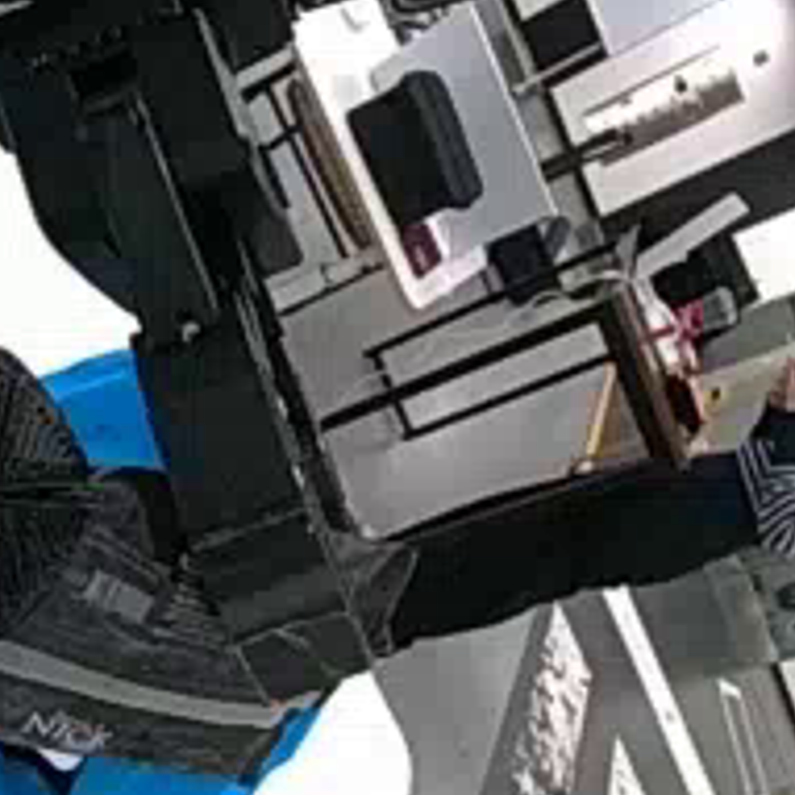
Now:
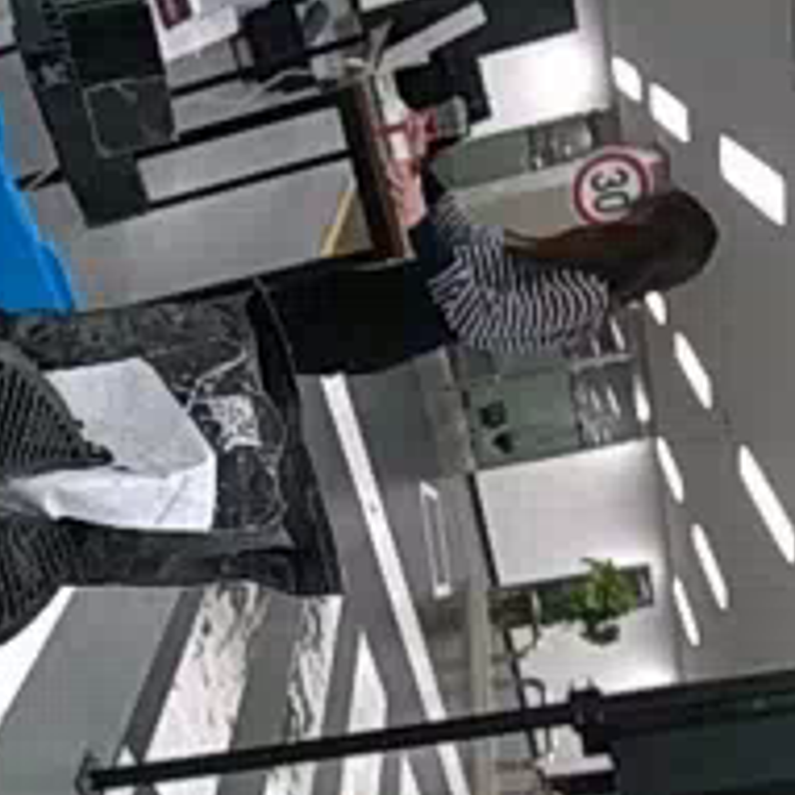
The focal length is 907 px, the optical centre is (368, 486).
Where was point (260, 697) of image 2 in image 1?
out of view
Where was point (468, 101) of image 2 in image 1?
[733, 290]
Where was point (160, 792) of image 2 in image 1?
out of view
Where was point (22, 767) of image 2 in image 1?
out of view
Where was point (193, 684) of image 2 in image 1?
out of view
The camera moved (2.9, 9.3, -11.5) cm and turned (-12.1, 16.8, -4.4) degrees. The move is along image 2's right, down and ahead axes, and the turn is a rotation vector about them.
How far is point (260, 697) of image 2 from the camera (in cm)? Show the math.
Match in image 1: out of view, so can't triangulate
Depth ~ 327.0 cm
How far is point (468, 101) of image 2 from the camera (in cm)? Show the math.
Match in image 1: (733, 290)
Lens distortion: small
Without the rotation = (733, 290) rotated by (12.1, -16.8, 4.4) degrees = (483, 118)
Parallax in y = 118 - 101 = 17 px
Pixels from centre = 118 - 486 = -368 px
Depth = (focal length * move down - pixels from centre * move ahead) / parallax = (907 * 9.3 - (-368) * (-11.5)) / 17 = (8435.1 - 4232) / 17 = 4203.1 / 17 = 247.2 cm
